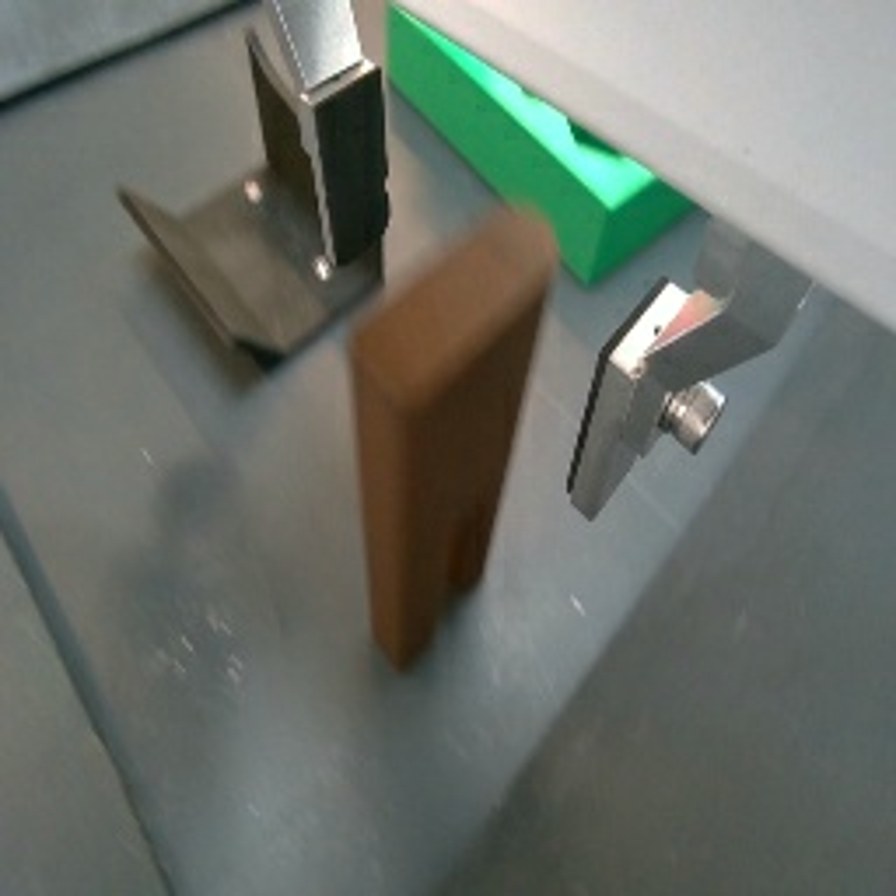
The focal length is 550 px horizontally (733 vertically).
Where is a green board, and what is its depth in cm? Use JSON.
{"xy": [603, 208], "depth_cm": 32.2}
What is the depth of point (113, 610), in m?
0.251
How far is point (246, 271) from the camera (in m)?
0.339
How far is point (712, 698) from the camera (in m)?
0.199
